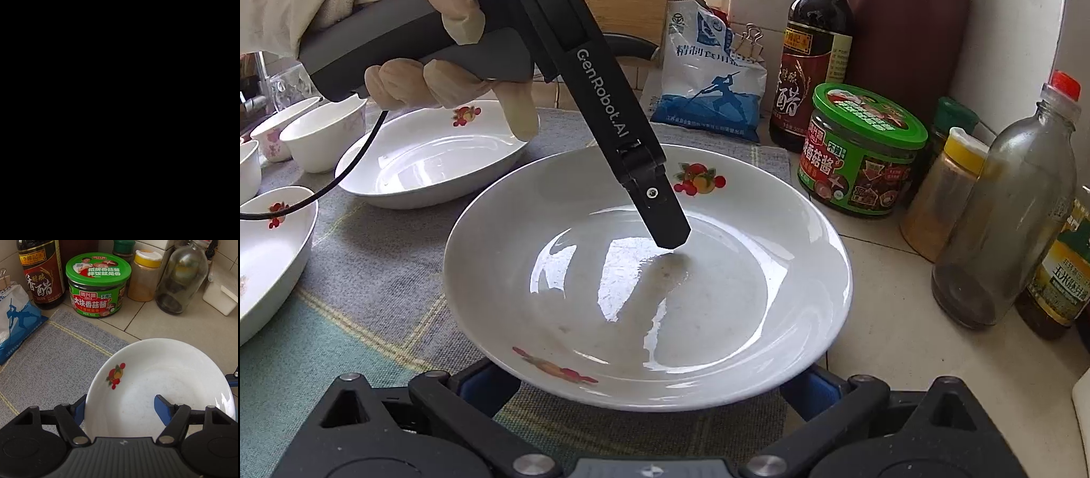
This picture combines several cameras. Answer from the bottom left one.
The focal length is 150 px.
Q1. How much distance separates the camera from the grey checked mat @ (46, 358)?
A1. 19.7 centimeters.

Q2. Would you say the point at (213, 260) or the point at (59, 386) is farther from the camera?
A2. The point at (213, 260).

Q3. Say whether the point at (12, 401) is located less than 40 centimeters from the camera that shot this.
A3. Yes.

Q4. Measure the straight-line distance from the grey checked mat @ (46, 358) to the point at (178, 347).
A4. 18.0 centimeters.

